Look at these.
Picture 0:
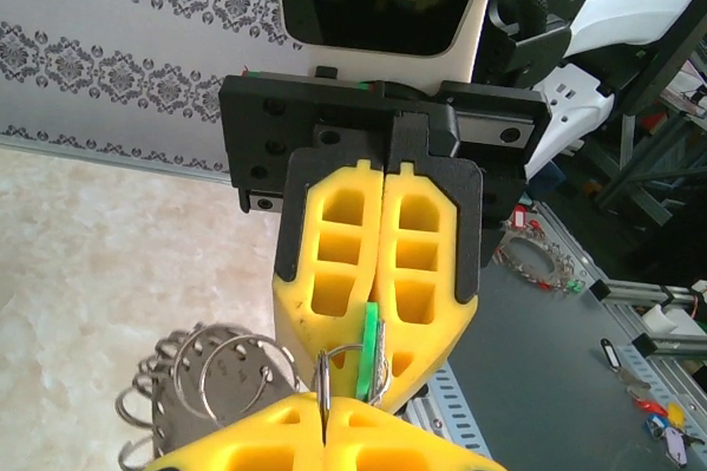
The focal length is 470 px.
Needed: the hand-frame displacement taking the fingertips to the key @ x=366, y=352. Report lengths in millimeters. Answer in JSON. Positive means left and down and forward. {"left_mm": -9, "down_mm": -8, "forward_mm": 12}
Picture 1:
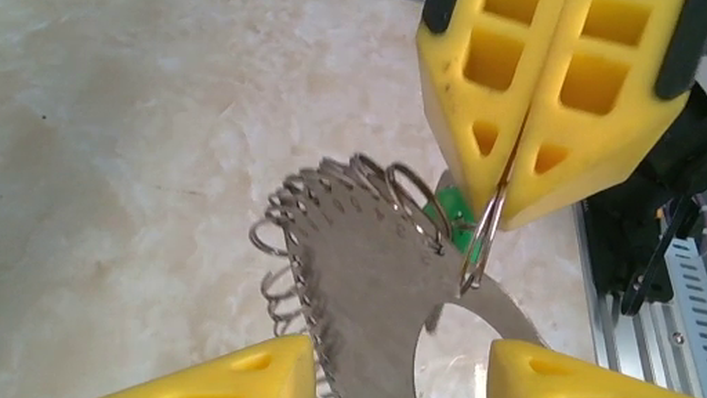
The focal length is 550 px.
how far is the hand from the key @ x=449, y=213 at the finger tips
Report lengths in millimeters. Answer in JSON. {"estimate_mm": 32}
